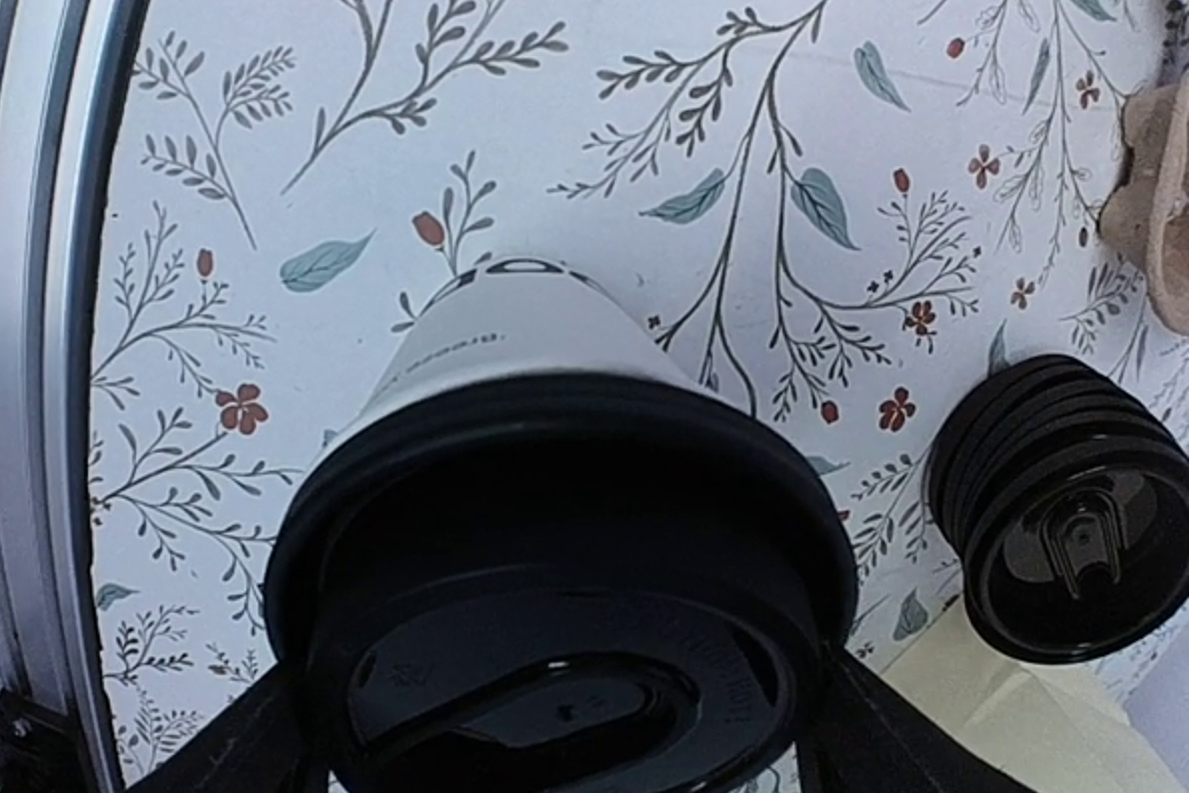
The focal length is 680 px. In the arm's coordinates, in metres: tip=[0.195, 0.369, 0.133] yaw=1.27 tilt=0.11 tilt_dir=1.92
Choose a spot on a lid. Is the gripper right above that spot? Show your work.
Lid: at (559, 593)
Where the gripper would land: (560, 693)
Error right in the picture ≈ -0.001 m
Error up in the picture ≈ 0.030 m
Picture right, in the arm's axes = (cos(yaw), sin(yaw)) = (cos(1.27), sin(1.27)) = (0.296, 0.955)
Picture up, in the arm's axes = (-sin(yaw), cos(yaw)) = (-0.955, 0.296)
Move = error right * picture right + error up * picture up = -0.001 * (0.296, 0.955) + 0.030 * (-0.955, 0.296) = (-0.029, 0.008) m
Target = tip + move = (0.195, 0.369) + (-0.029, 0.008) = (0.166, 0.377) m
Length of the move = sqrt((-0.029)^2 + 0.008^2) = 0.030 m
Lined up (within 0.02 m)? 0.030 >= 0.02, so no
